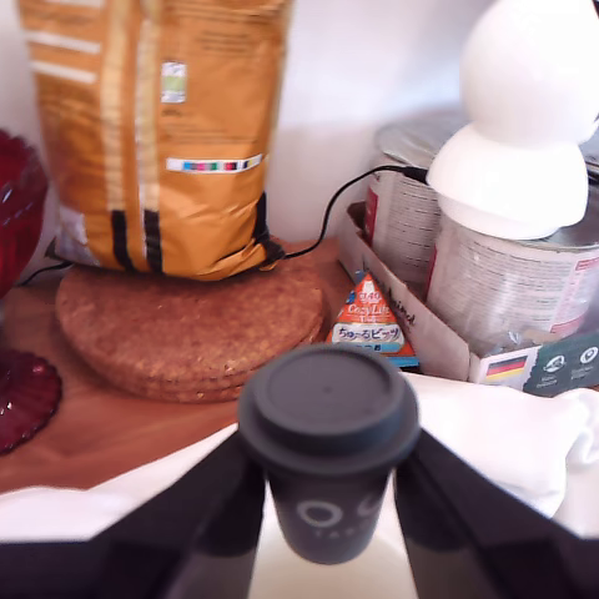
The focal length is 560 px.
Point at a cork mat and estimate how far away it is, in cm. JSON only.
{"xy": [195, 325], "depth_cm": 36.1}
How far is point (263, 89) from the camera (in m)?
0.327
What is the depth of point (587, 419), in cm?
29.2
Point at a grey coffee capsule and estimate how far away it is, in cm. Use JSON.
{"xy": [328, 423], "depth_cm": 9.2}
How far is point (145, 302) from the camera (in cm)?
37.7
